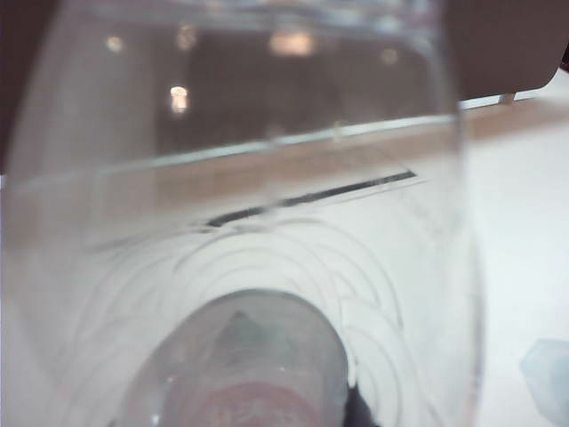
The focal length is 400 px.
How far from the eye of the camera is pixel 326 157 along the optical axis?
1.697ft

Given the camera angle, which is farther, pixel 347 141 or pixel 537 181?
pixel 347 141

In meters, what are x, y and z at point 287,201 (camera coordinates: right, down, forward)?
(-0.005, -0.014, 0.433)

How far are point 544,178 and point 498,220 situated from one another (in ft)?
0.429

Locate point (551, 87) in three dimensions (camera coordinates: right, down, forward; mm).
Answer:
(512, -251, 799)

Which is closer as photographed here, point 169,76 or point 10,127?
point 10,127

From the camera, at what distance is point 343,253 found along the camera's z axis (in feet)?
1.182

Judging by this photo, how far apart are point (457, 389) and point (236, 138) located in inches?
14.41

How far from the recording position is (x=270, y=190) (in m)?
0.450

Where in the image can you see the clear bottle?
(248, 267)

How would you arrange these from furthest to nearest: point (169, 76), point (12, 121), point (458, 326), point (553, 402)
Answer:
point (169, 76)
point (12, 121)
point (458, 326)
point (553, 402)

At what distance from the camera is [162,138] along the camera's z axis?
465mm

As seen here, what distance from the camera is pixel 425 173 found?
49.0 centimetres

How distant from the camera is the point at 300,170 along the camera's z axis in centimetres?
48.7

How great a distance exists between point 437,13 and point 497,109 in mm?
242

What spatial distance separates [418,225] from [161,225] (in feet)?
0.825

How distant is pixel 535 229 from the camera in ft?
1.295

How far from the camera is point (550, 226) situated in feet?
1.307
